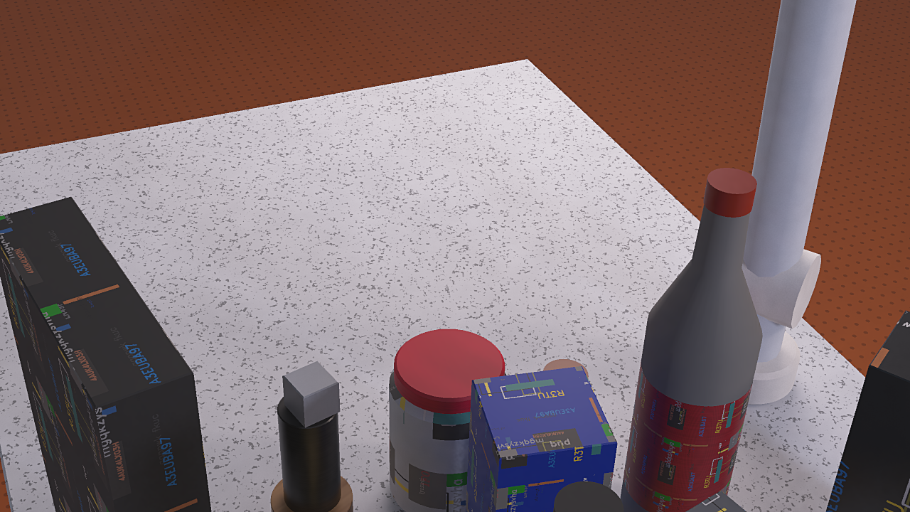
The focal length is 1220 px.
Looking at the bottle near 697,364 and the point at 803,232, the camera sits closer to the bottle near 697,364.
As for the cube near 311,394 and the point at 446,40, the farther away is the point at 446,40.
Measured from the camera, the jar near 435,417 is 33.4 inches away.
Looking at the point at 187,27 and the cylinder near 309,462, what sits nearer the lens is the cylinder near 309,462.
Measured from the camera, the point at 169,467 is 25.1 inches away.
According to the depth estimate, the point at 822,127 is 34.8 inches from the camera.
